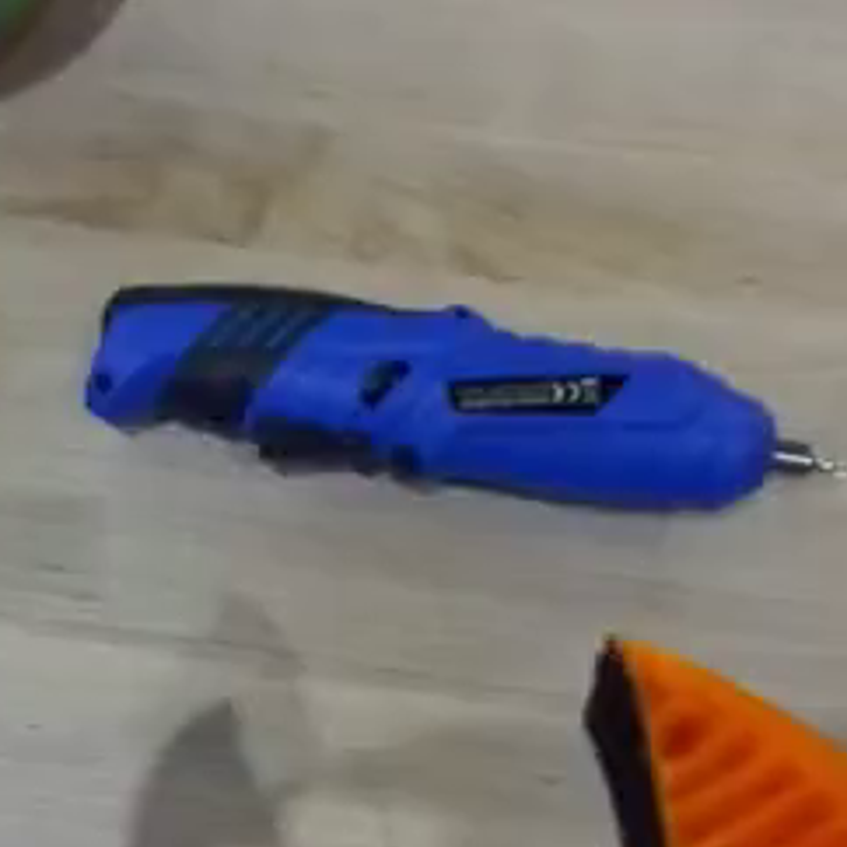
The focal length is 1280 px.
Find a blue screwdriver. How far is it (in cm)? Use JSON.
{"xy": [365, 386], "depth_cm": 35.2}
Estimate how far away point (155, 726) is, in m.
0.403
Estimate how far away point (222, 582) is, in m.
0.409
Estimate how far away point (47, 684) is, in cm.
40.7
